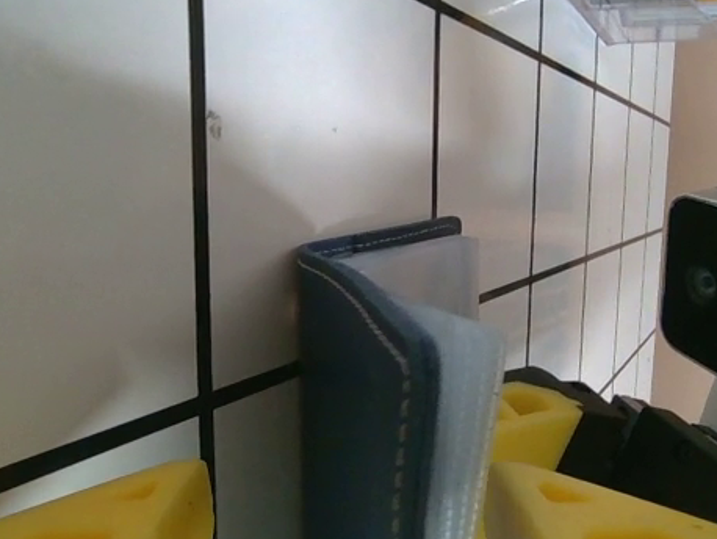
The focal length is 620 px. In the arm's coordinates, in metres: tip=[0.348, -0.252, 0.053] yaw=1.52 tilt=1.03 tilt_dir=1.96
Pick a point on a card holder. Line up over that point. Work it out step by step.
Card holder: at (382, 500)
Going straight down, the gripper lands at: (162, 434)
Gap right in the picture: about 0.016 m
Gap up in the picture: about -0.009 m
Picture right, in the arm's axes = (cos(yaw), sin(yaw)) = (cos(1.52), sin(1.52)) = (0.051, 0.999)
Picture up, in the arm's axes = (-sin(yaw), cos(yaw)) = (-0.999, 0.051)
Move = gap right * picture right + gap up * picture up = 0.016 * (0.051, 0.999) + (-0.009) * (-0.999, 0.051) = (0.010, 0.016) m
Goal = tip + move = (0.348, -0.252) + (0.010, 0.016) = (0.358, -0.236) m
Length of the move = sqrt(0.010^2 + 0.016^2) = 0.019 m
Lined up before moving (within 0.02 m)? 0.019 < 0.02, so yes
